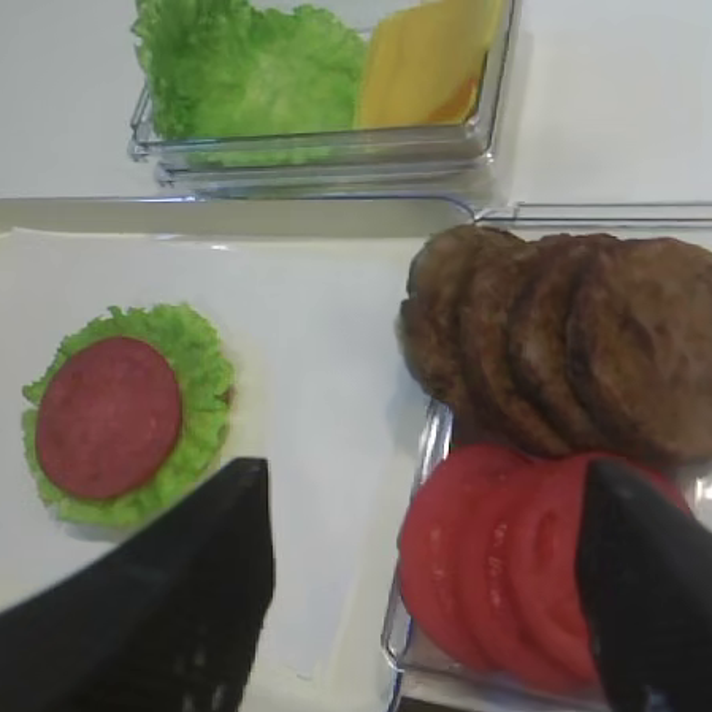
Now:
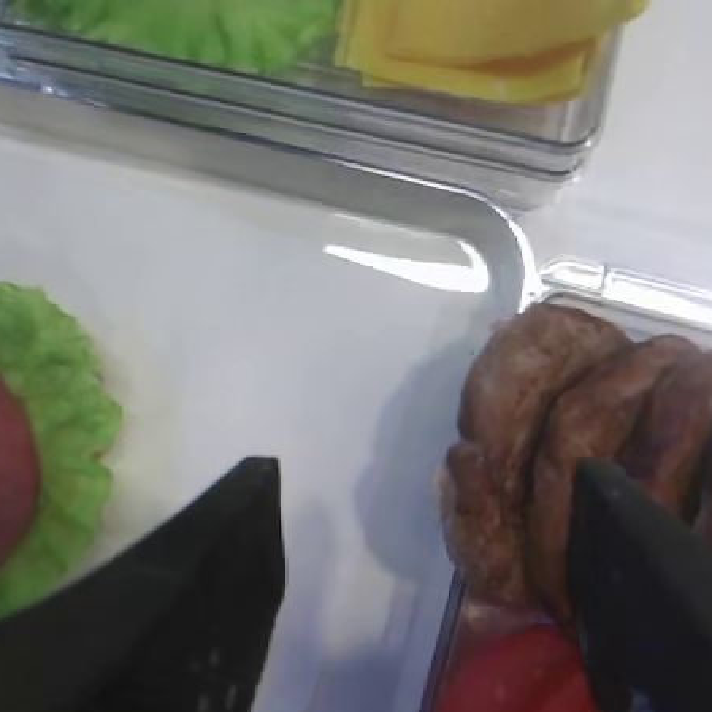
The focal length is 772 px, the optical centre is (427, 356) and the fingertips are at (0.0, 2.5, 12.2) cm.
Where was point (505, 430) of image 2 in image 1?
[432, 282]
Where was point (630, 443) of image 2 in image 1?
[524, 290]
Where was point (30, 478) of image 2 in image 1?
[177, 415]
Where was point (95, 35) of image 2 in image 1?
[210, 136]
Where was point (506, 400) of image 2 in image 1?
[432, 265]
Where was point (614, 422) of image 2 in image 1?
[509, 275]
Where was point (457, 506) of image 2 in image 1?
[406, 331]
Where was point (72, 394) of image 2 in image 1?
[203, 362]
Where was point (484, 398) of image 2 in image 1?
[418, 267]
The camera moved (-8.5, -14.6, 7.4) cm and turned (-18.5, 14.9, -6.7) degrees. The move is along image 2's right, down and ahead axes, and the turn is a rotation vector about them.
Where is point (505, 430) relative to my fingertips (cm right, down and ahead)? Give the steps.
Same point in image 1: (432, 282)
Lens distortion: small
With the camera's turn undone = (432, 282) rotated by (18.5, -14.9, 6.7) degrees = (242, -7)
Disparity in y = -7 - 430 = -437 px
Pixels from centre = -7 - 356 = -363 px
Depth = (focal length * move down - pixels from centre * move ahead) / disparity = (772 * (-14.6) - (-363) * 7.4) / (-437) = (-11271.2 - (-2686.2)) / (-437) = -8585 / (-437) = 19.6 cm
Right of the camera = (x - centre x) * depth / focal length = (505 - 427) * 19.6 / 772 = 2.0 cm
Down from the camera = (y - centre y) * depth / focal length = (430 - 356) * 19.6 / 772 = 1.9 cm
Offset = (right, down, depth) - fingertips = (2.0, 1.9, 19.6) - (0.0, 2.5, 12.2) = (2.0, -0.6, 7.4) cm
Between the fingers? no
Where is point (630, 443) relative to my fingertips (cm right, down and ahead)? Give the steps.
Same point in image 1: (524, 290)
Lens distortion: small
With the camera's turn undone = (524, 290) rotated by (18.5, -14.9, 6.7) degrees = (344, 22)
Disparity in y = 22 - 443 = -421 px
Pixels from centre = 22 - 356 = -334 px
Depth = (focal length * move down - pixels from centre * move ahead) / disparity = (772 * (-14.6) - (-334) * 7.4) / (-421) = (-11271.2 - (-2471.6)) / (-421) = -8799.6 / (-421) = 20.9 cm
Right of the camera = (x - centre x) * depth / focal length = (630 - 427) * 20.9 / 772 = 5.5 cm
Down from the camera = (y - centre y) * depth / focal length = (443 - 356) * 20.9 / 772 = 2.4 cm
Offset = (right, down, depth) - fingertips = (5.5, 2.4, 20.9) - (0.0, 2.5, 12.2) = (5.5, -0.1, 8.7) cm
Between the fingers? no
